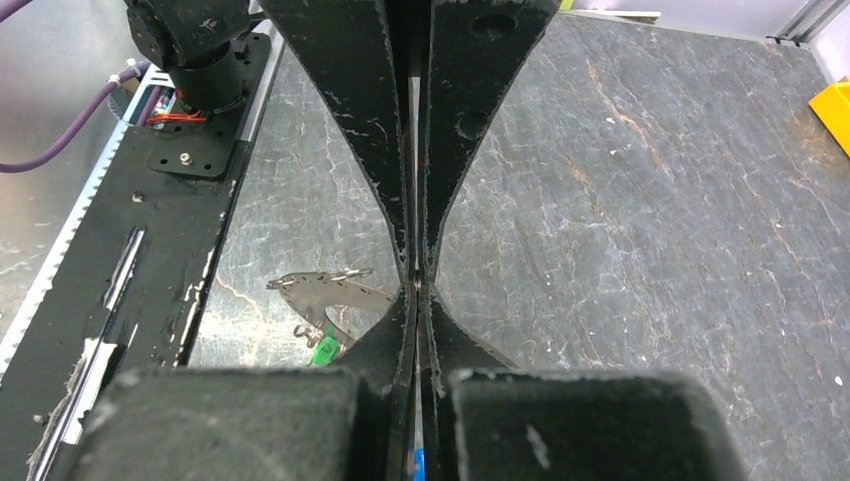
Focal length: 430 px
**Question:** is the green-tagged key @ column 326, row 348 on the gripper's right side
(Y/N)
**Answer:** N.

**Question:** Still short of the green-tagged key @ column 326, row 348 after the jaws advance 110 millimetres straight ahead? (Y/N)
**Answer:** N.

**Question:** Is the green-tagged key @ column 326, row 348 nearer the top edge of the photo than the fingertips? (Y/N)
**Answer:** N.

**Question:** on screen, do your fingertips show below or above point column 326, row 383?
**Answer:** Above.

